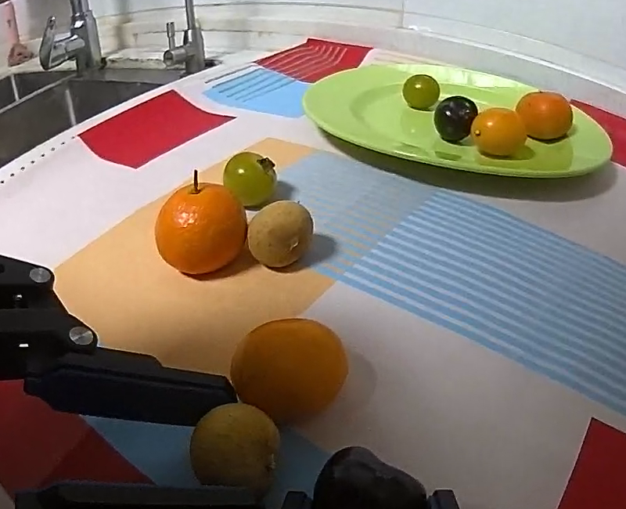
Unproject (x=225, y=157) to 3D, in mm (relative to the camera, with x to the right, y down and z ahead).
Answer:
(-55, -63, 300)

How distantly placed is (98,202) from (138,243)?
0.210 ft

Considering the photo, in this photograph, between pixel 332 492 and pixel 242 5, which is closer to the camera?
pixel 332 492

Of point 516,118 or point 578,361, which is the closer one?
point 578,361

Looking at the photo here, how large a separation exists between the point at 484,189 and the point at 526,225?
0.038 meters

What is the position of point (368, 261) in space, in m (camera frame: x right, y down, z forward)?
(0.024, 0.003, 0.207)

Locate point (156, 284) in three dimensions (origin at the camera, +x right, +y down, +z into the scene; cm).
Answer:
(-6.8, 1.1, 20.2)

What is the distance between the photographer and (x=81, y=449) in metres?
0.137

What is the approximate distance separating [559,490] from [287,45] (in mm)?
546

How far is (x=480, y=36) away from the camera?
0.417 metres

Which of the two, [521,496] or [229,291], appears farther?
[229,291]

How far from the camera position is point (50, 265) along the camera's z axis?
22.3cm

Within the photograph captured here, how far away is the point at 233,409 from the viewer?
0.121 meters

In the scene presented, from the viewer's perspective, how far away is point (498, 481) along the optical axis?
0.400 feet

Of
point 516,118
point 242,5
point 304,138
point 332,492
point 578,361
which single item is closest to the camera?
point 332,492

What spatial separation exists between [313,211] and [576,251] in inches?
5.20

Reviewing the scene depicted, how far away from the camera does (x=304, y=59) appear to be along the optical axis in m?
0.473

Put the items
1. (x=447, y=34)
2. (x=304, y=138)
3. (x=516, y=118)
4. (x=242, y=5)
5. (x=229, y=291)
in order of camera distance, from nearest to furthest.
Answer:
(x=229, y=291)
(x=516, y=118)
(x=304, y=138)
(x=447, y=34)
(x=242, y=5)

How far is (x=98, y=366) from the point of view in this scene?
11.2 cm

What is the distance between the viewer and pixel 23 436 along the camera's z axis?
14.1 centimetres

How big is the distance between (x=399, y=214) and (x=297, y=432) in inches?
5.18

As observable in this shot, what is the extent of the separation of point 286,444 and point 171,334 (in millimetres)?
67

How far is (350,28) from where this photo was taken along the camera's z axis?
48.5 cm
